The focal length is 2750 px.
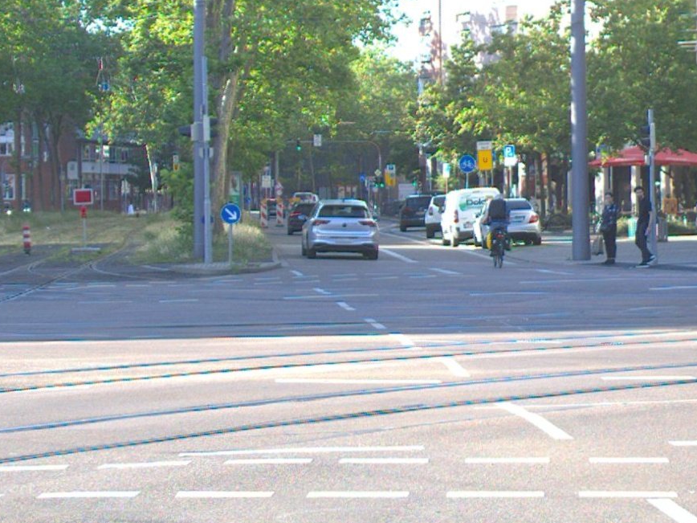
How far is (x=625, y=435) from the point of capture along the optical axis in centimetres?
1776

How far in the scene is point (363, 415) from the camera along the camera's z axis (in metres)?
19.9

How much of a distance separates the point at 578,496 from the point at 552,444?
2.87 m

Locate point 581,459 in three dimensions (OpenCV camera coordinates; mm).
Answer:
(1375, 1162, 16180)

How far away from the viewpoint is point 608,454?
16.5 meters

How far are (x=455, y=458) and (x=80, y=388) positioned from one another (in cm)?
728

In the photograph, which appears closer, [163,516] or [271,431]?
[163,516]

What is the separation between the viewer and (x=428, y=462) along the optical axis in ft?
52.8

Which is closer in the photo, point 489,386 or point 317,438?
point 317,438

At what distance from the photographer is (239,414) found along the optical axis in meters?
20.0

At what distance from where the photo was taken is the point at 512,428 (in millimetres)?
18323

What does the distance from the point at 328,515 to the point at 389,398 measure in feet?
25.8

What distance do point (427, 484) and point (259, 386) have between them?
762 centimetres

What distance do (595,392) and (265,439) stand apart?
4386 mm

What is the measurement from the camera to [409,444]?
679 inches

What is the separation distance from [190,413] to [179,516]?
22.7 ft

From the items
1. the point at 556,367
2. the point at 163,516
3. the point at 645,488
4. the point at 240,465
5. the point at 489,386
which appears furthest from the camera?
the point at 556,367

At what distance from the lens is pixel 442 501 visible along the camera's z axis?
1403cm

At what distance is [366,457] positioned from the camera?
16.4m

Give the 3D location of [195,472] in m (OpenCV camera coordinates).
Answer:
(-0.87, 1.19, 15.67)

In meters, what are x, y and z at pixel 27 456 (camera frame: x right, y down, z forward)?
(-1.98, 1.20, 17.10)

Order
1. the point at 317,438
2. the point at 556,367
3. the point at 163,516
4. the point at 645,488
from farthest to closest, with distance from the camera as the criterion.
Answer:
the point at 556,367 → the point at 317,438 → the point at 645,488 → the point at 163,516

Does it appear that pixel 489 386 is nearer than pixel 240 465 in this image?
No
